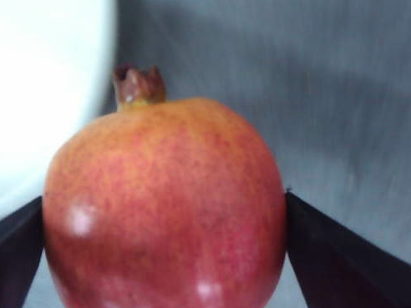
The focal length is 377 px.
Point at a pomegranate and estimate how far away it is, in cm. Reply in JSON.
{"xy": [165, 206], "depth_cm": 8.6}
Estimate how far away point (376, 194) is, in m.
0.165
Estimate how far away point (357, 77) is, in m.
0.161
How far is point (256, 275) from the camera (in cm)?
9.0
